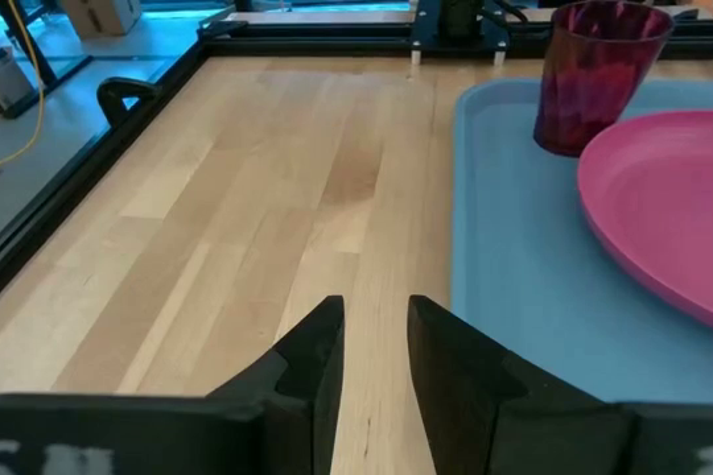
Input: From the wrist camera's view, on which side of the gripper, right or left, could another object sit while sharing the cup's side?
Output: Right.
Input: Moving sideways at a steady speed, the plate at (667, 164) would exit the picture quickest by heading which way, left or right?
Output: Right.
